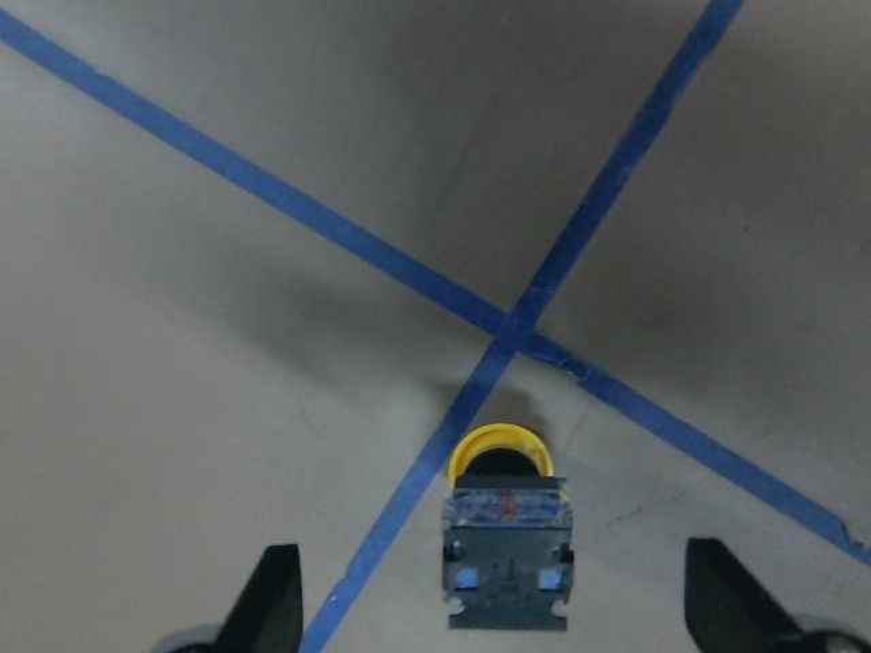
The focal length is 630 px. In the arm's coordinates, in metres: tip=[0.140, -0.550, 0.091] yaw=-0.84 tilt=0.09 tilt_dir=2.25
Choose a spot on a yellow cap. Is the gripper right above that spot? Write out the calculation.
Yellow cap: at (494, 436)
Where the gripper would land: (489, 532)
Gap right in the image ~ 0.001 m
Gap up in the image ~ 0.009 m
Image right, in the arm's axes = (cos(yaw), sin(yaw)) = (cos(-0.84), sin(-0.84)) = (0.667, -0.745)
Image up, in the arm's axes = (-sin(yaw), cos(yaw)) = (0.745, 0.667)
Move = gap right * image right + gap up * image up = 0.001 * (0.667, -0.745) + 0.009 * (0.745, 0.667) = (0.007, 0.005) m
Target = tip + move = (0.140, -0.550) + (0.007, 0.005) = (0.147, -0.545) m
Distance to move = sqrt(0.007**2 + 0.005**2) = 0.009 m
Lined up (within 0.02 m)? 0.009 < 0.02, so yes
